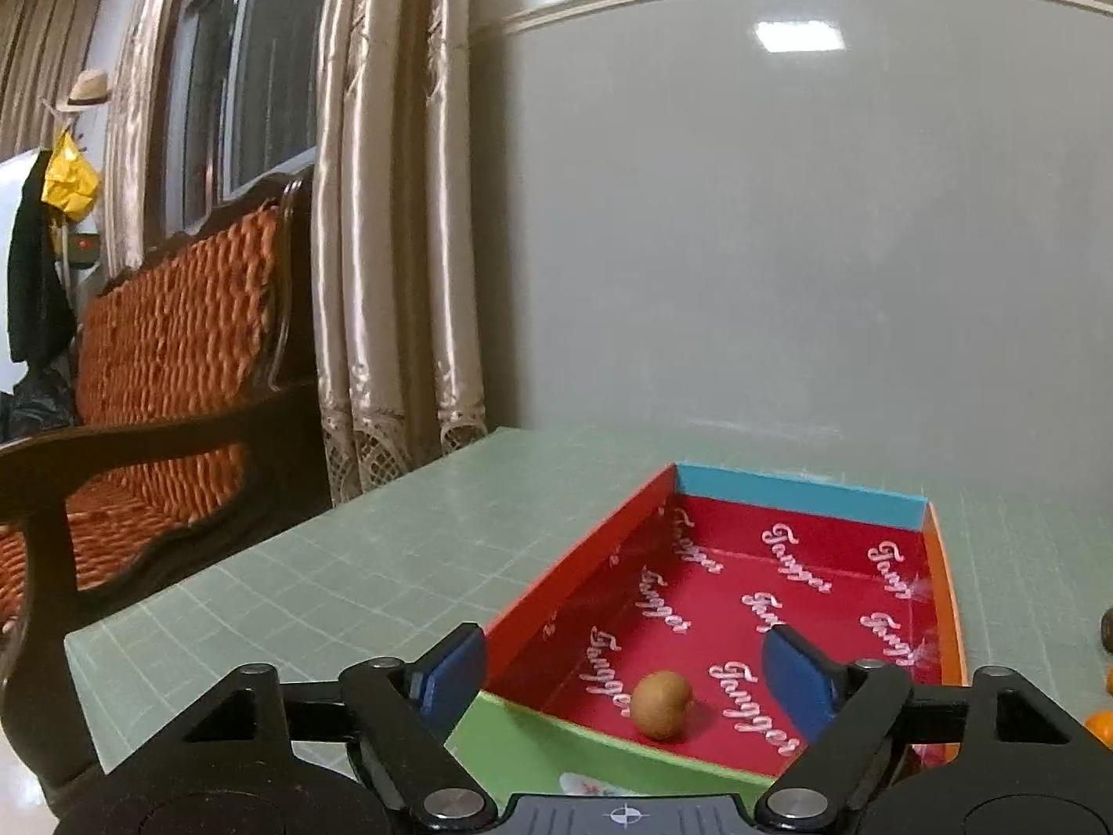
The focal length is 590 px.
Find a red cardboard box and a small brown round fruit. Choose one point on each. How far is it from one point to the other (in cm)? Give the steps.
Red cardboard box: pixel (952, 619), depth ≈ 20.3 cm
Small brown round fruit: pixel (663, 705), depth ≈ 21.7 cm
Gap in the image plane ≈ 12.0 cm
Depth gap = 21.7 − 20.3 = 1.4 cm
Distance = √(gap in the image plane² + depth gap²) = √(12.0² + 1.4²) = 12.1 cm
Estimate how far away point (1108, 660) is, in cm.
23.9
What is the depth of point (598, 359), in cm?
67.4
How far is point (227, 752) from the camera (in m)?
0.06
